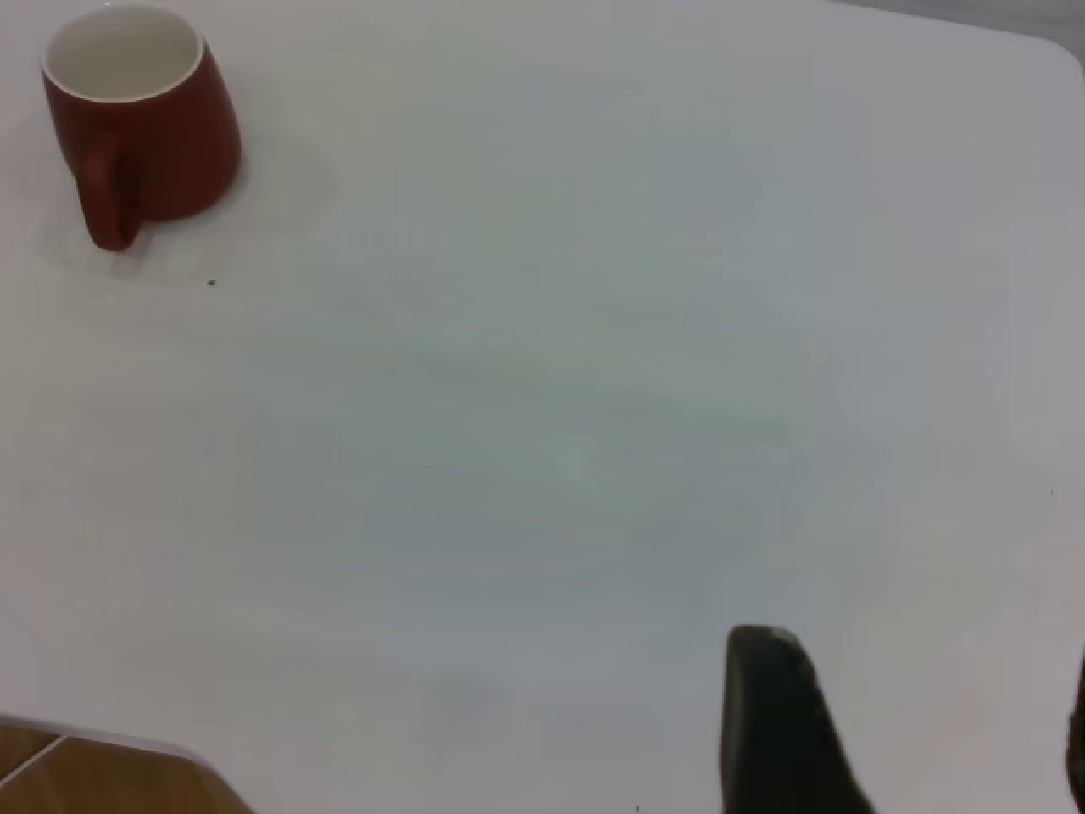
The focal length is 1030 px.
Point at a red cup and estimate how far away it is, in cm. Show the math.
Pixel: (144, 122)
Endpoints: (62, 145), (226, 91)
Size in pixels = √((226 - 62)² + (145 - 91)²) = 173 px
Actual size ≈ 8.8 cm
Depth = focal length × actual size / size in pixels = 1030 × 8.8 / 173 = 52.4 cm
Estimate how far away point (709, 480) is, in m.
0.51
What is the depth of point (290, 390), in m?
0.52
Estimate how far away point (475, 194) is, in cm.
59.8
